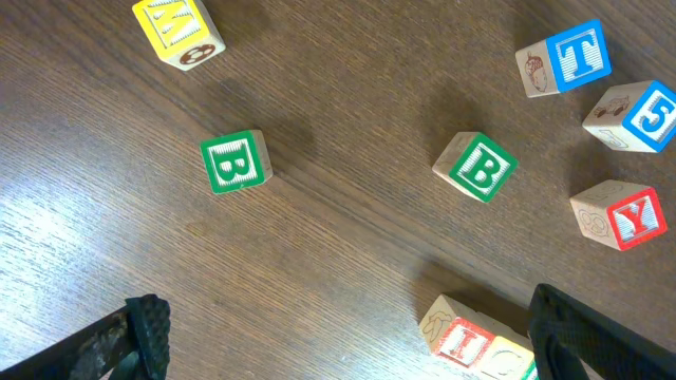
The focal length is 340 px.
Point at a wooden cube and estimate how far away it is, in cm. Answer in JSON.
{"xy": [616, 207], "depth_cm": 19.9}
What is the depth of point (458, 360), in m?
0.211
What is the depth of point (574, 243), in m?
0.233
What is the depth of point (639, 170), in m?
0.226
